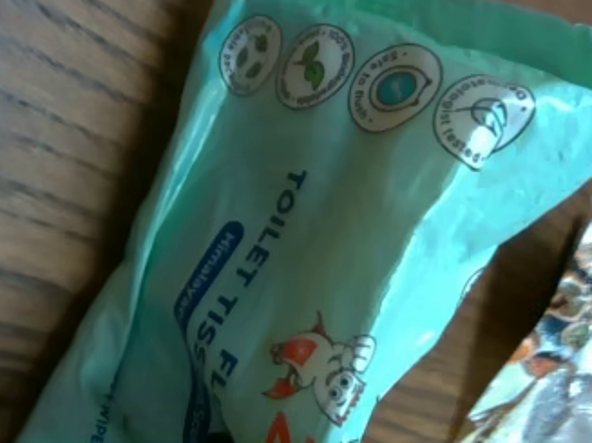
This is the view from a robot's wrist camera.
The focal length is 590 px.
Input: Camera-to-point at column 556, row 152 range? Roughly is fine.
Output: About 91 mm.
Input: What depth does the camera see the point at column 446, row 268 at? Roughly is fine.
Output: About 87 mm.
Input: how about the point at column 156, row 277, is it farther than 70 mm from the camera
Output: Yes.
Input: please estimate depth for the point at column 51, row 152
Roughly is fine.
Output: About 108 mm.
Input: Tell me the distance between the camera and the point at column 556, row 344. Roughly is fine.
Output: About 235 mm.
Input: The point at column 95, row 205 or the point at column 267, row 328, which one's closer?
Output: The point at column 267, row 328.
Input: The point at column 156, row 277 from the point at column 446, row 268, distance? Roughly is fine.
Output: About 49 mm.
